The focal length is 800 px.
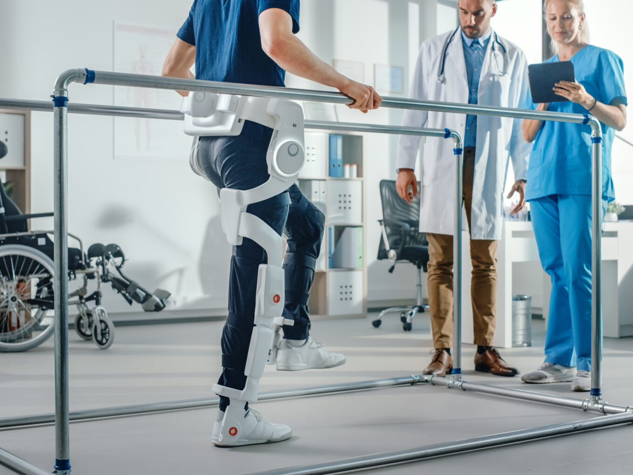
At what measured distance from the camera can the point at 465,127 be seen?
3.08 meters

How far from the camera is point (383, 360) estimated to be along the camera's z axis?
11.5 ft

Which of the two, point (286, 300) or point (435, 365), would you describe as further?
point (435, 365)

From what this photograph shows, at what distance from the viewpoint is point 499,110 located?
2.28 metres

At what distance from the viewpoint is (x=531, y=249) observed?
4.12 meters

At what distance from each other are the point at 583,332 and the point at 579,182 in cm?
51

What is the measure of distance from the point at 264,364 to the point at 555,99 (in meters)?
1.38

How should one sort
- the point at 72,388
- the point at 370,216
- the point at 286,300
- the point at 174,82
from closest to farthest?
the point at 174,82, the point at 286,300, the point at 72,388, the point at 370,216

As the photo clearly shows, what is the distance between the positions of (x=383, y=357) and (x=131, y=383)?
3.94ft

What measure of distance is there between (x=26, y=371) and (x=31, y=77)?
2.09 m

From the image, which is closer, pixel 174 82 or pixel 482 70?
pixel 174 82

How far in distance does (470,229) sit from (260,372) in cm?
143

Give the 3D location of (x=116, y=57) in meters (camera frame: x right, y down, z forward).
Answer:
(-1.24, -1.11, 4.90)

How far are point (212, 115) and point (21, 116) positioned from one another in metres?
2.90

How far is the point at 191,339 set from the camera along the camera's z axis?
424 centimetres

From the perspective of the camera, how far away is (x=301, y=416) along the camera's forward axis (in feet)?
7.67

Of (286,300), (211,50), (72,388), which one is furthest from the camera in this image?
(72,388)

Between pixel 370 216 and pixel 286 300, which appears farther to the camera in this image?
pixel 370 216

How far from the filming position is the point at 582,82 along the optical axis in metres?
2.81

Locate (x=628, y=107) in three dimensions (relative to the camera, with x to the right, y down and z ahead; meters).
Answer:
(2.04, -0.85, 5.26)

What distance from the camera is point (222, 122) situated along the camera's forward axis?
1825mm

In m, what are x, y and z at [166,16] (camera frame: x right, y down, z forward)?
(-0.97, -1.42, 5.10)

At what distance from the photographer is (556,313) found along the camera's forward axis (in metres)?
2.88
